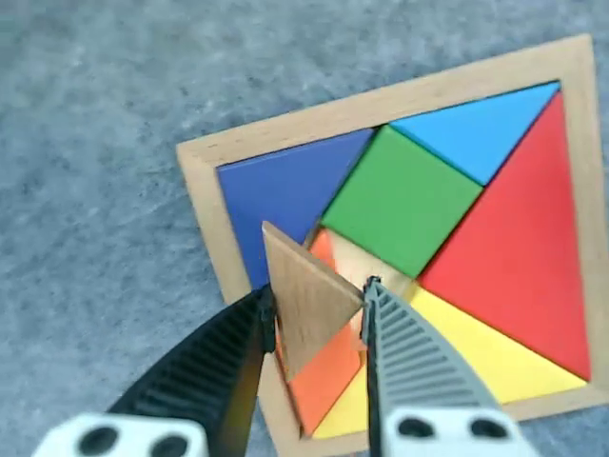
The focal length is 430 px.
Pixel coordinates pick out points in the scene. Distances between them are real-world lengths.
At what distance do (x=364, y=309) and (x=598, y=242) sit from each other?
7.7cm

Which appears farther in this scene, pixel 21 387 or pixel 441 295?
pixel 21 387

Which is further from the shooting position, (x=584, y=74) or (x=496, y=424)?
(x=584, y=74)

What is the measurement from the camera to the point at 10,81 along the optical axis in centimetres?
13.4

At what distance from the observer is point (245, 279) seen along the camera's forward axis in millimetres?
138

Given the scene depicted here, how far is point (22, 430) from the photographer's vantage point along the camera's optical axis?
16.8 cm

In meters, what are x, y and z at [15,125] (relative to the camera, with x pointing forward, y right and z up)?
(0.137, -0.092, 0.033)

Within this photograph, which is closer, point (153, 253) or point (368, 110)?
point (368, 110)

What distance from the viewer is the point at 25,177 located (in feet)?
0.465

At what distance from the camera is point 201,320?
152 mm

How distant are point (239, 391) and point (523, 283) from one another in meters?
0.094

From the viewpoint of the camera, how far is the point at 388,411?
0.078m

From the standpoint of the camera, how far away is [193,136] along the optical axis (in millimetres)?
137

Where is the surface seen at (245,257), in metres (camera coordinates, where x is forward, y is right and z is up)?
(0.136, -0.019, -0.009)

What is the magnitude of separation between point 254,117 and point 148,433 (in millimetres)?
94

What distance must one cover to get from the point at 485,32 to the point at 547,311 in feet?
0.287

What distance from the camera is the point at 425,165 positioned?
0.414ft

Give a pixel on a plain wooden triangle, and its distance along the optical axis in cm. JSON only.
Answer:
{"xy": [305, 304], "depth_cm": 12.1}
